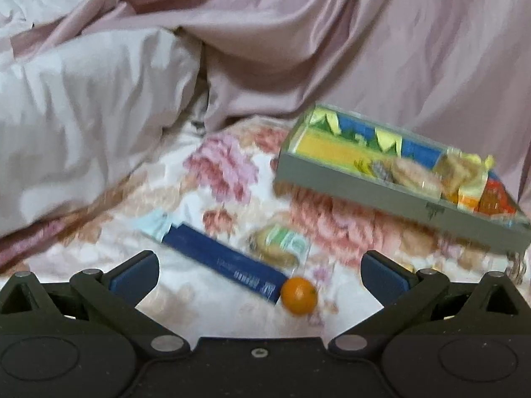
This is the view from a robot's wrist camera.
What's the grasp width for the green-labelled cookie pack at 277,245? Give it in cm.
Close to 6.2 centimeters.
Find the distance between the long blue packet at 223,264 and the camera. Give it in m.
Somewhere near 0.288 meters.
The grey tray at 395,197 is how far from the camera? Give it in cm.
Close to 30.8 centimeters.
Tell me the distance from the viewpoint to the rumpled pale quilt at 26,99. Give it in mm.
It's about 211 millimeters away.
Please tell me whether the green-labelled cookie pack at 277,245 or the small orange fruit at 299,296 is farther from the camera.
The green-labelled cookie pack lies farther out.
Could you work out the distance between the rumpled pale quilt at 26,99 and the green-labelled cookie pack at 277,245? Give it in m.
Around 0.281 meters, point to point.
